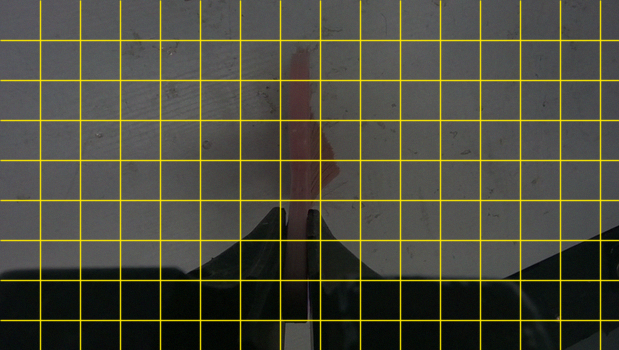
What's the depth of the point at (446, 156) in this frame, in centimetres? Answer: around 30.7 cm
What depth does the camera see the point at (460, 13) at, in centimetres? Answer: around 28.5 cm
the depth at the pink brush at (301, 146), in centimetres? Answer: around 15.8 cm
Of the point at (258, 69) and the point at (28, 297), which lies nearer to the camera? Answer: the point at (28, 297)
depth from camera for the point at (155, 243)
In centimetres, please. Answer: around 25.8 cm
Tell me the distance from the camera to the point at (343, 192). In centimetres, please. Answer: around 28.9 cm
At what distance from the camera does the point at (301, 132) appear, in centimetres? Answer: around 15.8 cm
